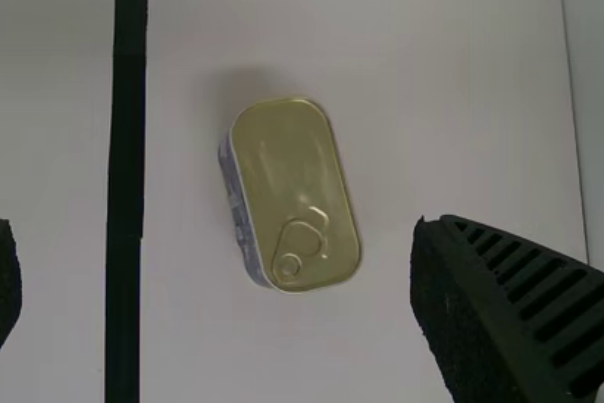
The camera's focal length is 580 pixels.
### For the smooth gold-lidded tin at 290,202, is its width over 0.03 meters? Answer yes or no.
yes

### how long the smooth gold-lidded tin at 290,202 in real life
Tip to tip, the smooth gold-lidded tin at 290,202 measures about 0.099 meters.

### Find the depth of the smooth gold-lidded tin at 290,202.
The distance from the camera to the smooth gold-lidded tin at 290,202 is 0.297 meters.

